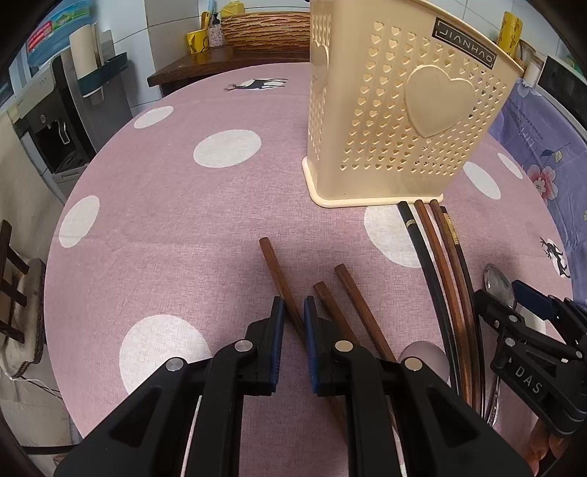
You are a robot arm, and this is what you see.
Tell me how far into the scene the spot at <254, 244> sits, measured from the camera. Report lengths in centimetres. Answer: Approximately 15.0 cm.
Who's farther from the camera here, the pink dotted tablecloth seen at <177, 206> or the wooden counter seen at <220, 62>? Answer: The wooden counter.
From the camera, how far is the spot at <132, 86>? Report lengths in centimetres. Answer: Approximately 49.3 cm.
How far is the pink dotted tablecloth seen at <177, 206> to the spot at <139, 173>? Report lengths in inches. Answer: Approximately 3.3 in.
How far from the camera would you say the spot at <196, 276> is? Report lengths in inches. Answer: Approximately 5.4 in.
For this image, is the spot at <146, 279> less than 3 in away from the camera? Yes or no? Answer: No.
